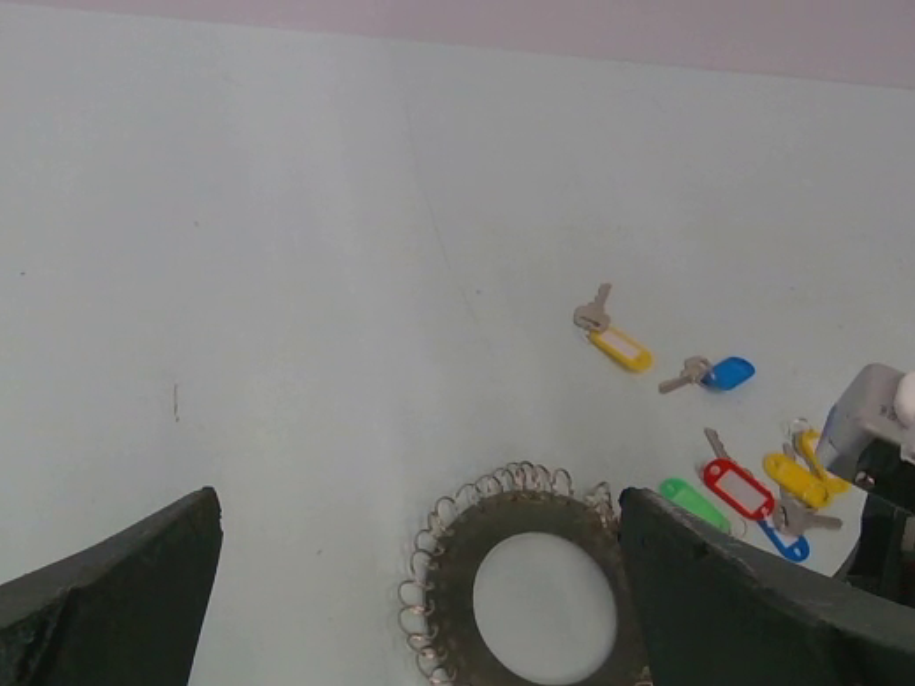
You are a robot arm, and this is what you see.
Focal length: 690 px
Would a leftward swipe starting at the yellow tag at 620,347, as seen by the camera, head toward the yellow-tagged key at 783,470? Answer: No
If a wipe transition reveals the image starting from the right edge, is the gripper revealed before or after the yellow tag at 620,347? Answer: After
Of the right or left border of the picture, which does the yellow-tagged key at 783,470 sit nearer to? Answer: Right
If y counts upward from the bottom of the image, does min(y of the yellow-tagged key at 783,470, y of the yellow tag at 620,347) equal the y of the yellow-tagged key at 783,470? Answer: Yes
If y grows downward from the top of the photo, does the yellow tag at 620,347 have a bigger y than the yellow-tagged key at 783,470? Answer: No
